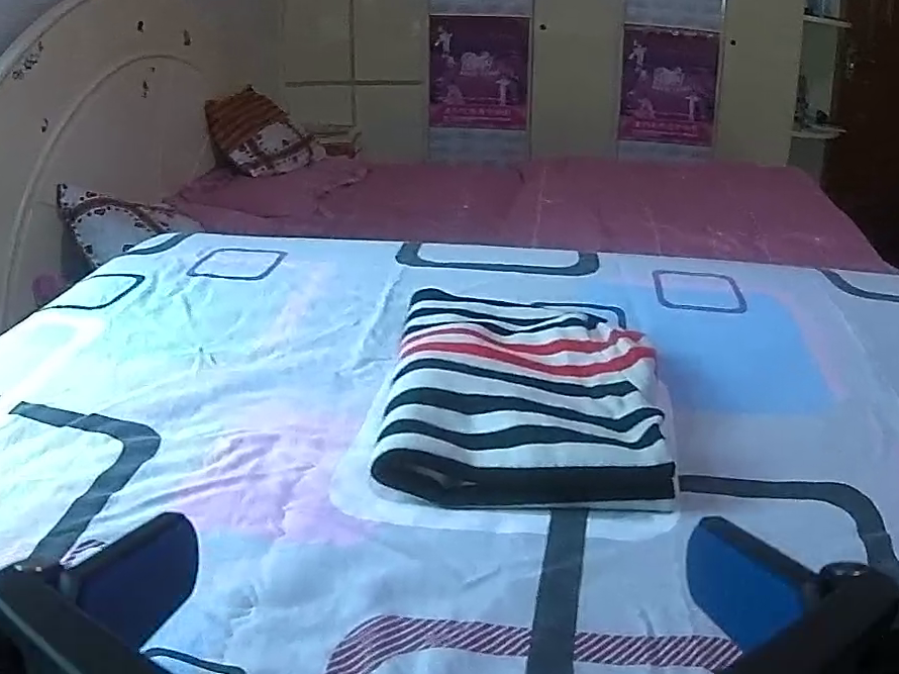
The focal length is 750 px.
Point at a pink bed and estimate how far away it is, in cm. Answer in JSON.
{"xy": [567, 202], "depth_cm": 187.0}
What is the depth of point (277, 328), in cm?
73.3
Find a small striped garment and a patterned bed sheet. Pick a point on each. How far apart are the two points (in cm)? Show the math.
Small striped garment: pixel (528, 405), depth ≈ 52.8 cm
Patterned bed sheet: pixel (161, 384), depth ≈ 62.9 cm
Difference across the image ≈ 30.9 cm
Depth difference = 62.9 − 52.8 = 10.1 cm
Total distance = √(difference across the image² + depth difference²) = √(30.9² + 10.1²) = 32.5 cm
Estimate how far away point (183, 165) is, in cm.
191.6
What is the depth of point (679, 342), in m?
0.715
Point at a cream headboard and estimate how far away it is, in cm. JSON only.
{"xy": [80, 111], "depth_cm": 140.5}
